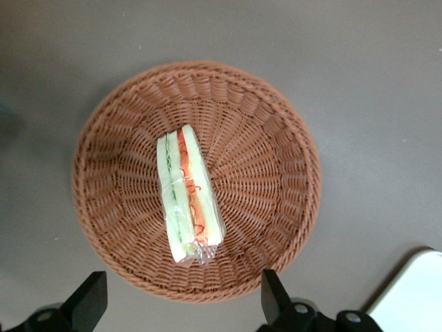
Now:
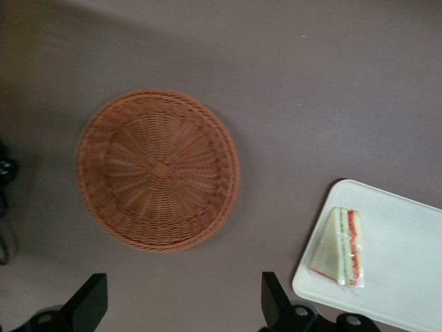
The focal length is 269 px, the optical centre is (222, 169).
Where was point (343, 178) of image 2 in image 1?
[430, 248]
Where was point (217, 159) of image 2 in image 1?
[281, 187]
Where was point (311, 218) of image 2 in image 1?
[374, 288]
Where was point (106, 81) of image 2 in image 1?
[151, 37]
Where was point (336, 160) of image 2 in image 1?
[428, 223]
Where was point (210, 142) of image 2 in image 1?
[279, 162]
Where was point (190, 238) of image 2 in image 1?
[219, 290]
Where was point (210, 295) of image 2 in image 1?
out of view
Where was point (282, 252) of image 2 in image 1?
hidden
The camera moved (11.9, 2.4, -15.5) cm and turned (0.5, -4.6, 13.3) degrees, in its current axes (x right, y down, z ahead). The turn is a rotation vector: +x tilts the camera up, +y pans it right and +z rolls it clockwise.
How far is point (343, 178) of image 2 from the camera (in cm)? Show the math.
In image 1: (430, 248)
Lens distortion: small
With the camera's turn undone = (430, 248) rotated by (-0.5, 4.6, -13.3) degrees = (481, 200)
Parallax in x = 481 - 343 = 138 px
Pixels from centre = 481 - 222 = 259 px
Depth = (focal length · move right - pixels from centre · move ahead) / parallax = (269 · 11.9 - 259 · (-15.5)) / 138 = (3201.1 - (-4014.5)) / 138 = 7215.6 / 138 = 52.3 cm
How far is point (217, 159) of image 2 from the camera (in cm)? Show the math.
In image 1: (281, 187)
Lens distortion: small
With the camera's turn undone = (281, 187) rotated by (-0.5, 4.6, -13.3) degrees = (307, 173)
Parallax in x = 307 - 217 = 90 px
Pixels from centre = 307 - 222 = 85 px
Depth = (focal length · move right - pixels from centre · move ahead) / parallax = (269 · 11.9 - 85 · (-15.5)) / 90 = (3201.1 - (-1317.5)) / 90 = 4518.6 / 90 = 50.2 cm
